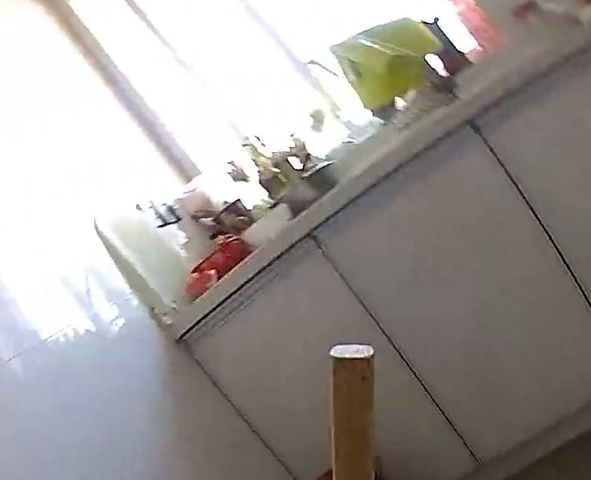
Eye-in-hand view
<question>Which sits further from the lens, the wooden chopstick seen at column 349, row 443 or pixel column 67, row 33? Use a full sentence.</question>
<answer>Between pixel column 67, row 33 and the wooden chopstick seen at column 349, row 443, the object deeper in the scene is pixel column 67, row 33.</answer>
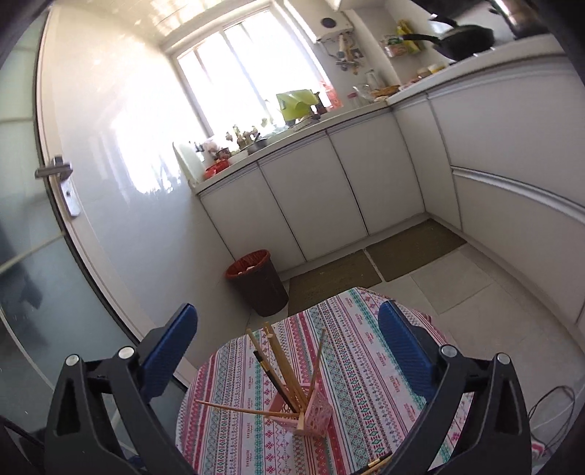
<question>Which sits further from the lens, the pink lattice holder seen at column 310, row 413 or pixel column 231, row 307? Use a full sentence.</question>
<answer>Between pixel column 231, row 307 and the pink lattice holder seen at column 310, row 413, the object deeper in the scene is pixel column 231, row 307.</answer>
